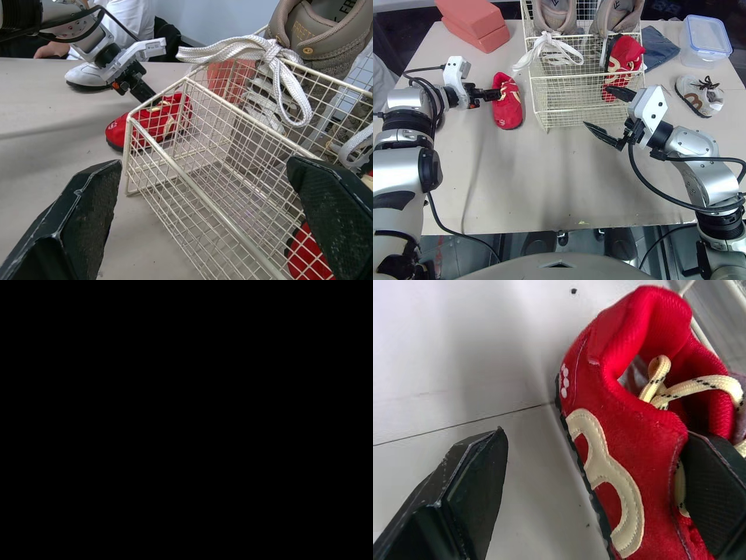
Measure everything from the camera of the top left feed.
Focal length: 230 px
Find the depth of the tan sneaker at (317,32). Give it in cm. Around 19.8 cm.
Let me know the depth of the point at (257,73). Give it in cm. Around 25.9 cm.
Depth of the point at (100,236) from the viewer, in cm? Around 7.6 cm.
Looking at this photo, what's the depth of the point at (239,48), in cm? Around 22.2 cm.
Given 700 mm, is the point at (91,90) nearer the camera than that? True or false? True.
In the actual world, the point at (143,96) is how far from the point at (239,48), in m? Around 0.203 m.
